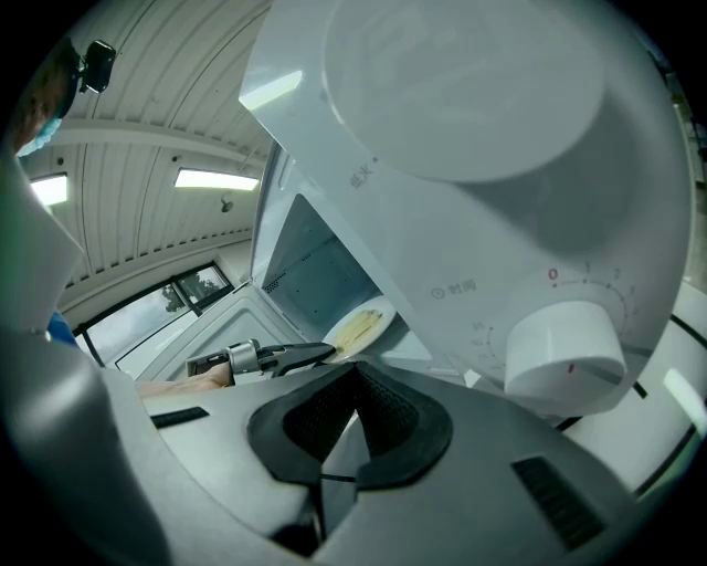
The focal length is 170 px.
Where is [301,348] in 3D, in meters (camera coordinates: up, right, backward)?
(-0.088, -0.073, -0.205)

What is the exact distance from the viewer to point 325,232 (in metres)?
0.39

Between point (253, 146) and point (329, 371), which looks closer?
point (329, 371)

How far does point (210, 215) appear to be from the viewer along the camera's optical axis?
1957 mm

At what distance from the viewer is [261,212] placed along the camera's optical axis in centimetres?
13.9

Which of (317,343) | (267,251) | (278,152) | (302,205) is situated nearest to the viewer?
(278,152)

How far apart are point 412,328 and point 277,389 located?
3.97 inches

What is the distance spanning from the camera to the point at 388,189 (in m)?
0.04

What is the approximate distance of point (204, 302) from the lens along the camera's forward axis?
217.5cm

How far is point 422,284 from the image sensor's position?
0.179 ft

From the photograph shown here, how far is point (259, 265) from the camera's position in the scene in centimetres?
23.4

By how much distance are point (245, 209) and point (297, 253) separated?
10.282ft

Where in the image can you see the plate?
[359, 326]

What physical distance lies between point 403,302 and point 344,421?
8.8cm

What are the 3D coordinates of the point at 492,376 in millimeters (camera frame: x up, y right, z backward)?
(-45, 65, -61)

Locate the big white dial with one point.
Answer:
(563, 347)

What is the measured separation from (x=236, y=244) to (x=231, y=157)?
1974 mm

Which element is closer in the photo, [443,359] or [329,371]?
[329,371]

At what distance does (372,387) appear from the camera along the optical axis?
82mm
